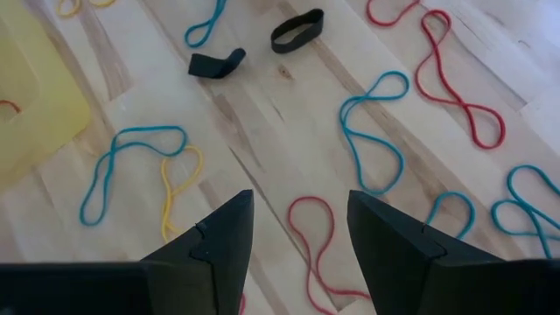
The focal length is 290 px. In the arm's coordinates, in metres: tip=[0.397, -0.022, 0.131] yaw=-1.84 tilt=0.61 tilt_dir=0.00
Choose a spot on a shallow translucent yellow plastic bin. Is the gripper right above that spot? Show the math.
Shallow translucent yellow plastic bin: pixel (39, 141)
Spot straight below the gripper: (320, 215)
Offset right in the picture ≈ -0.261 m
Offset up in the picture ≈ 0.067 m
Picture right, in the arm's axes = (cos(yaw), sin(yaw)) = (cos(-1.84), sin(-1.84)) = (-0.266, -0.964)
Picture up, in the arm's axes = (-sin(yaw), cos(yaw)) = (0.964, -0.266)
Move = offset right * picture right + offset up * picture up = -0.261 * (-0.266, -0.964) + 0.067 * (0.964, -0.266) = (0.134, 0.234) m
Goal = tip + move = (0.397, -0.022) + (0.134, 0.234) = (0.531, 0.212) m
Length of the move = sqrt(0.134^2 + 0.234^2) = 0.270 m
Lined up (within 0.02 m)? 0.270 >= 0.02, so no
